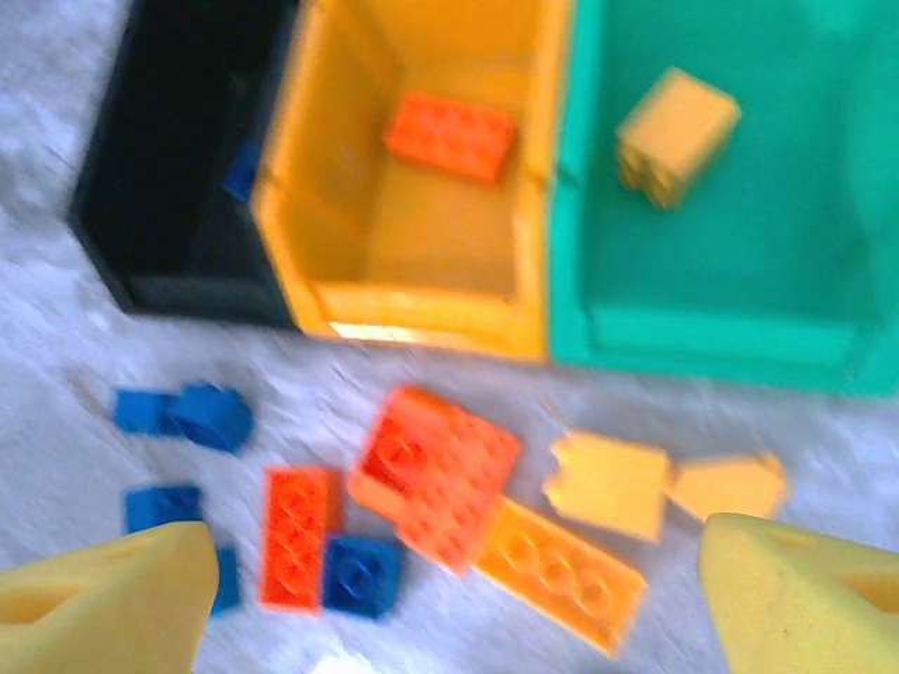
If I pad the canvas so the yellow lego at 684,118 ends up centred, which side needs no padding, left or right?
left
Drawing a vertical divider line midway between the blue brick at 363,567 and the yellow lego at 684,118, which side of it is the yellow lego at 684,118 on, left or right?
right
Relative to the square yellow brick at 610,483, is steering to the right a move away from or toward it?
toward
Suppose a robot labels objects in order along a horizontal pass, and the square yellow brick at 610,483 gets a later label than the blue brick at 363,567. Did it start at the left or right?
left
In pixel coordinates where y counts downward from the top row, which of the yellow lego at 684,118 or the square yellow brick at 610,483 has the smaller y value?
the yellow lego
